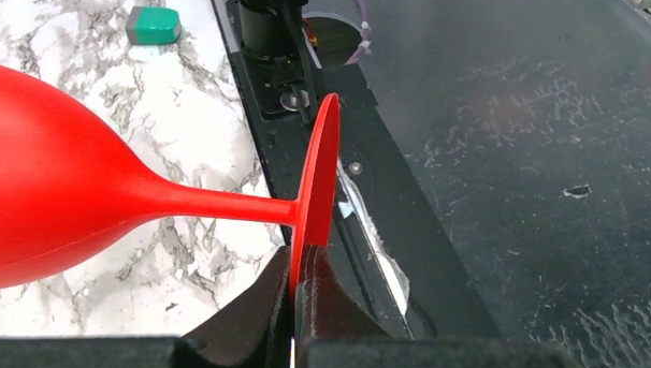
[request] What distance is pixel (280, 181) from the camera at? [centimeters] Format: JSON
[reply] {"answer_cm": 40.7}
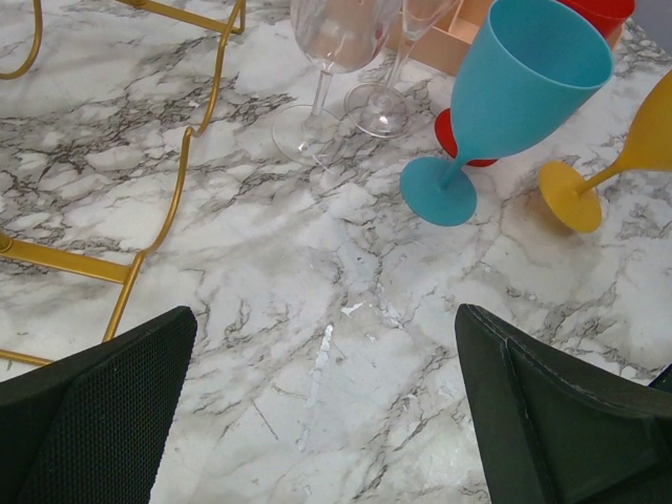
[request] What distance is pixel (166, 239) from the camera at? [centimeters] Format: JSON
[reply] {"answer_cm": 33.5}
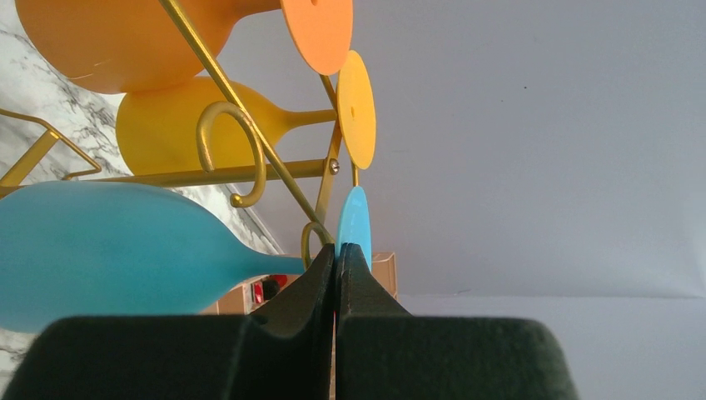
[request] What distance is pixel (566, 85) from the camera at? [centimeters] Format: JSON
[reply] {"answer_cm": 43.7}
